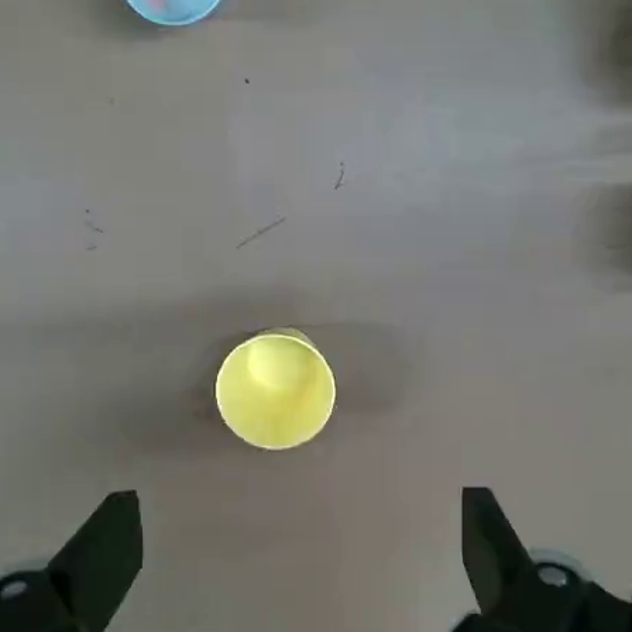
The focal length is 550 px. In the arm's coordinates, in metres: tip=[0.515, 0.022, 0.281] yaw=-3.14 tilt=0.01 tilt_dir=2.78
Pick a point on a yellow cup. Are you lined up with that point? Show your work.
Yellow cup: pixel (275, 381)
Going straight down, the gripper lands at: (321, 327)
Offset right in the picture ≈ -0.034 m
Offset up in the picture ≈ -0.038 m
Picture right, in the arm's axes = (cos(yaw), sin(yaw)) = (cos(-3.14), sin(-3.14)) = (-1.000, -0.002)
Picture up, in the arm's axes = (-sin(yaw), cos(yaw)) = (0.002, -1.000)
Move = offset right × picture right + offset up × picture up = -0.034 × (-1.000, -0.002) + (-0.038) × (0.002, -1.000) = (0.034, 0.038) m
Target = tip + move = (0.515, 0.022) + (0.034, 0.038) = (0.549, 0.060) m
Length of the move = √(0.034² + 0.038²) = 0.051 m
Lined up (within 0.02 m)? 0.051 ≥ 0.02, so no
